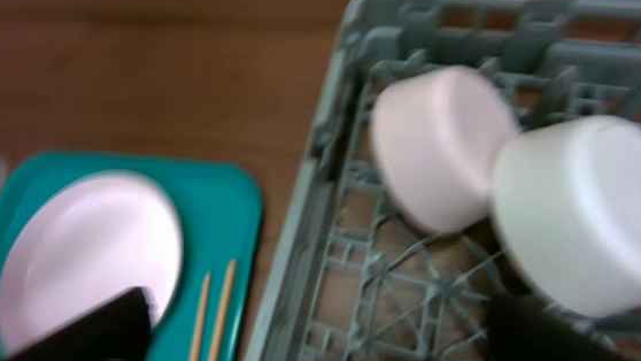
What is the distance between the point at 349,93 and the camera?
326 millimetres

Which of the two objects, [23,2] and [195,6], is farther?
[23,2]

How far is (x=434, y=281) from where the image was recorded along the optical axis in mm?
301

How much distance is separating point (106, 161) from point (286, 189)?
0.656 ft

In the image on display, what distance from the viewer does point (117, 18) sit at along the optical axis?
0.486 m

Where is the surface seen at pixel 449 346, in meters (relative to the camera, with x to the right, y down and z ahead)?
(0.096, 0.123, 0.279)

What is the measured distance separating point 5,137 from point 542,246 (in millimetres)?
571

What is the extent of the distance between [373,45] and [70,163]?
1.145 ft

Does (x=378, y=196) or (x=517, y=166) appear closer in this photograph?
(x=517, y=166)

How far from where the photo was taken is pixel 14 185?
406 millimetres

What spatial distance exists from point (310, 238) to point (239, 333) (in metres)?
0.110

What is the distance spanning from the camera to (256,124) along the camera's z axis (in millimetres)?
390

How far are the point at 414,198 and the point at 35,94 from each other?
500mm

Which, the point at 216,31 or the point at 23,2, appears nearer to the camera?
the point at 216,31

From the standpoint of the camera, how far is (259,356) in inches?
8.44

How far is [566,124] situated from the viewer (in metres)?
0.204

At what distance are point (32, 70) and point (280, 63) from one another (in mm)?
344

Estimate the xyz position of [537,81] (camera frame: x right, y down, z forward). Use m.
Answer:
(0.191, -0.088, 0.326)

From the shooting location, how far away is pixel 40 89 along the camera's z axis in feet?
1.534

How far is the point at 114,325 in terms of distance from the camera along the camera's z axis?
0.076m

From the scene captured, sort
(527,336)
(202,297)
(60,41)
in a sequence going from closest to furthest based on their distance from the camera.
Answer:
1. (527,336)
2. (202,297)
3. (60,41)

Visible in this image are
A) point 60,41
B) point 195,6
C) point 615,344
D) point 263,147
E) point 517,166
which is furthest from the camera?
point 60,41

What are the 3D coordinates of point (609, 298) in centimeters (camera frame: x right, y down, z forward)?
(13.9, 5.6, 18.0)
